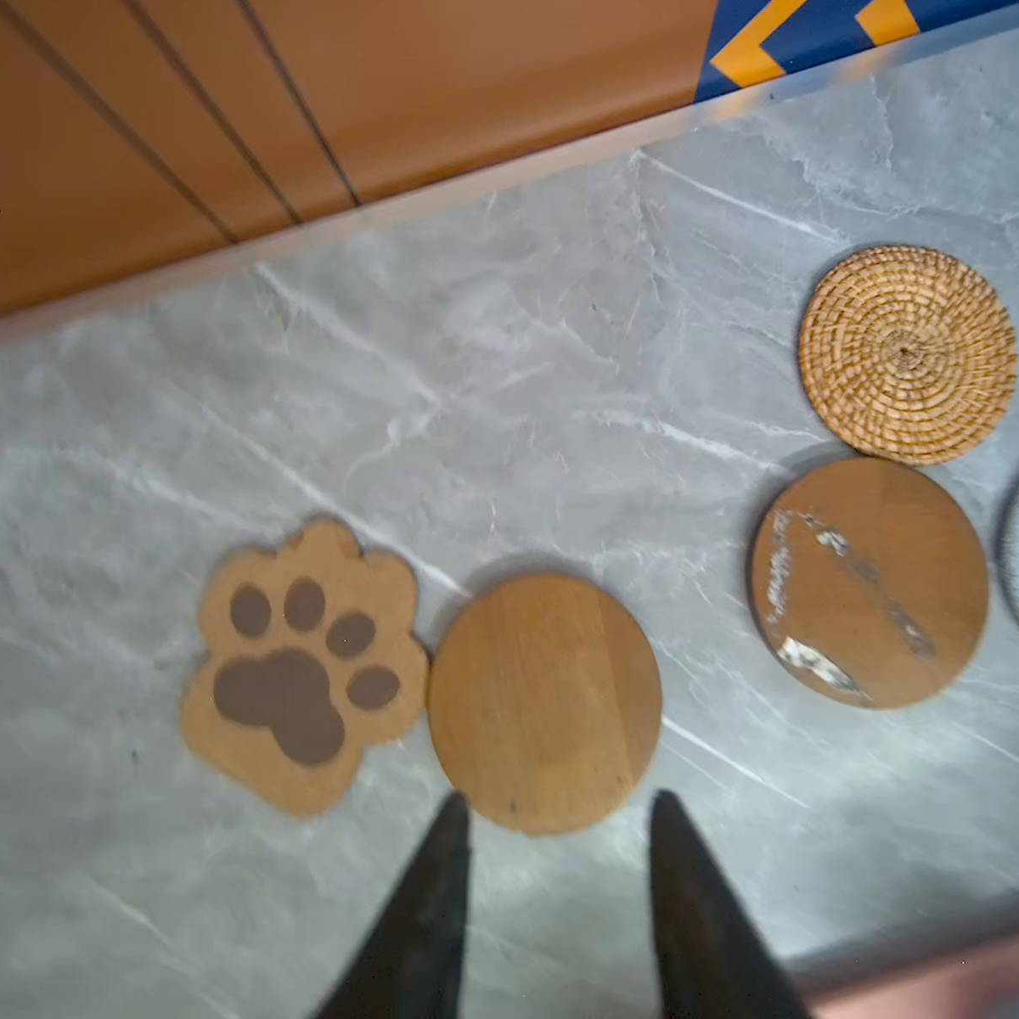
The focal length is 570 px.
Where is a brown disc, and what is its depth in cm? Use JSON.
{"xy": [543, 703], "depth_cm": 26.4}
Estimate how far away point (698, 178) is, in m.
0.305
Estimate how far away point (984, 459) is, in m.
0.284
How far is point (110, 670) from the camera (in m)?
0.282
